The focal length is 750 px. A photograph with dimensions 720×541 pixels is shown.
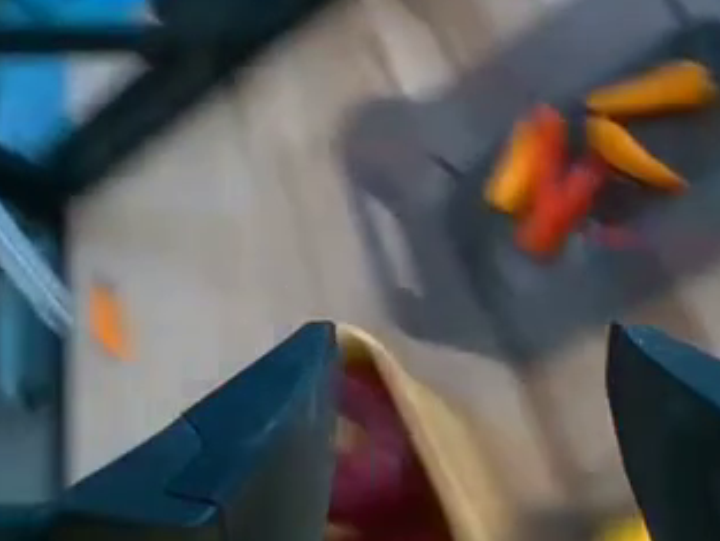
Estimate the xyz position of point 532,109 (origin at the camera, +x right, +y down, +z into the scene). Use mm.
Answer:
(92, -86, 389)

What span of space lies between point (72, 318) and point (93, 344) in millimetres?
41

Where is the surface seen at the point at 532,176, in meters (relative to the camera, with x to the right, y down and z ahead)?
(0.089, -0.048, 0.375)

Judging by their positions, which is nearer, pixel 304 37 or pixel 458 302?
pixel 458 302

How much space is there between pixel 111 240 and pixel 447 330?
1.067 ft

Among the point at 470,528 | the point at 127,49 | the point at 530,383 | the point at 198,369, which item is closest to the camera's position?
the point at 470,528

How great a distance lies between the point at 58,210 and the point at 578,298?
47.2 cm

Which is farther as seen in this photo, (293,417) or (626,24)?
(626,24)

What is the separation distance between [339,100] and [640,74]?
20.6 cm

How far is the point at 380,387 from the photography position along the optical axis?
12.18 inches

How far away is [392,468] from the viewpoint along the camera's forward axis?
299mm

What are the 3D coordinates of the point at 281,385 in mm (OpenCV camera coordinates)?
(-8, 12, 83)

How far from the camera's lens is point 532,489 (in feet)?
1.090

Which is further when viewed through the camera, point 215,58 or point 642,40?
point 215,58

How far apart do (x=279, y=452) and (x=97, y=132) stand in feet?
2.022

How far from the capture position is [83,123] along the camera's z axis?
25.61 inches

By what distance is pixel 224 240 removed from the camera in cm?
51.9

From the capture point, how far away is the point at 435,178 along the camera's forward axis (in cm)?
40.9

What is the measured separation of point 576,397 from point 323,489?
26.2cm

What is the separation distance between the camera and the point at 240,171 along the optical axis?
0.536 metres

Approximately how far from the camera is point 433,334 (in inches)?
15.40

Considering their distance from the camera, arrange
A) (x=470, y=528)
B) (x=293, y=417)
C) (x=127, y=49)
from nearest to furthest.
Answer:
(x=293, y=417)
(x=470, y=528)
(x=127, y=49)

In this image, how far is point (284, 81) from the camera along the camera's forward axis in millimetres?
543
